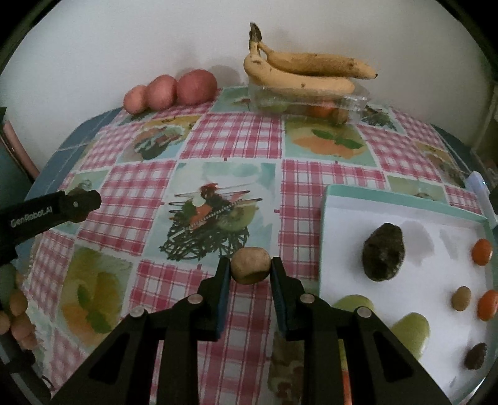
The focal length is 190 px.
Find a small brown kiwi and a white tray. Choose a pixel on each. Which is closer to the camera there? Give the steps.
Small brown kiwi: pixel (250, 265), depth ~ 10.7 cm
White tray: pixel (404, 212), depth ~ 14.8 cm
Compare the depths: 10.7 < 14.8
Closer: small brown kiwi
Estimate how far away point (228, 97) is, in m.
0.32
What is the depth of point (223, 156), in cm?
21.4
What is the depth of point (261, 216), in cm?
17.3
